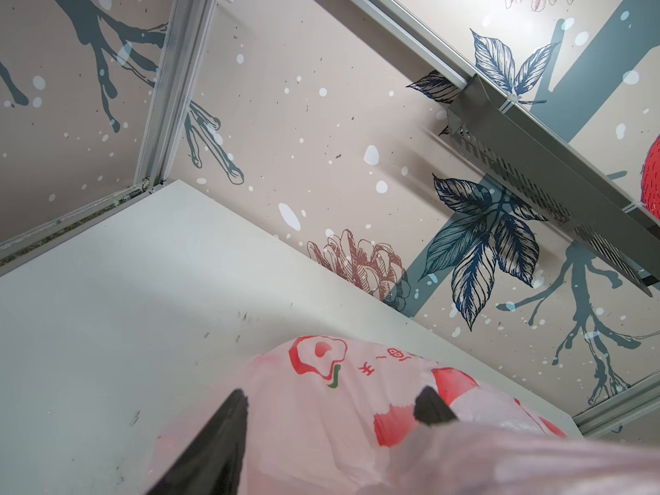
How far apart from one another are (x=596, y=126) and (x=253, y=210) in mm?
639

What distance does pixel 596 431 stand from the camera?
28.82 inches

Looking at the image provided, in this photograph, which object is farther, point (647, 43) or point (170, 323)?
point (647, 43)

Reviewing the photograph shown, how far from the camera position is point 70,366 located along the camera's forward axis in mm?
267

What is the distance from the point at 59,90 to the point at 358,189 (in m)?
0.443

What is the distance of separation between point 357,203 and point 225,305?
310mm

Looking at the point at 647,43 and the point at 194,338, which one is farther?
the point at 647,43

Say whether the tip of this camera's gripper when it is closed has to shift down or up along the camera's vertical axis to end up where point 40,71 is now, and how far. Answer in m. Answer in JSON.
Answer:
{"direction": "up", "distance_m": 0.223}

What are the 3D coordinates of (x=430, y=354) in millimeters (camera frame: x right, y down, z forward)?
(216, 215, 602)

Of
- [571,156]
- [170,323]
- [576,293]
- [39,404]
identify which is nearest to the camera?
[39,404]

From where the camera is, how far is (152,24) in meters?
0.391

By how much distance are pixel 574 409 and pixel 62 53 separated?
1.221 m

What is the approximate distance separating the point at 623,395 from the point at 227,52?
115.0cm

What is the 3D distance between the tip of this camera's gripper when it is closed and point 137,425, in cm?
26.8

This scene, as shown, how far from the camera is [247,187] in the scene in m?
0.571

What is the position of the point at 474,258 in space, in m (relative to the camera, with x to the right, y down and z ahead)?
(0.312, 0.023, 0.602)

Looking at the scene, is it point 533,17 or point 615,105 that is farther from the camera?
point 615,105

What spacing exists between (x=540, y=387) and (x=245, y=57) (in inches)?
38.89

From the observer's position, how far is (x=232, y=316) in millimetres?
404

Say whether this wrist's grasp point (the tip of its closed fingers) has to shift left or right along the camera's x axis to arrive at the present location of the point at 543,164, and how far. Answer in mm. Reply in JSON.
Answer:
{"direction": "right", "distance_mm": 263}

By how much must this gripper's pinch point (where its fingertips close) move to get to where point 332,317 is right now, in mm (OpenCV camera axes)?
(5, 71, 422)

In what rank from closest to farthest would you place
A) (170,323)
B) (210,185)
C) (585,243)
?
(170,323) < (585,243) < (210,185)

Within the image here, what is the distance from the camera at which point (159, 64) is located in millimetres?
444

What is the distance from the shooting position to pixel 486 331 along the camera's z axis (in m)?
0.681

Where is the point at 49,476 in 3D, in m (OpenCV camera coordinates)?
(-0.214, 0.163, 0.216)

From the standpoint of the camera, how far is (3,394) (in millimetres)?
232

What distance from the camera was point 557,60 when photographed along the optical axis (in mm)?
431
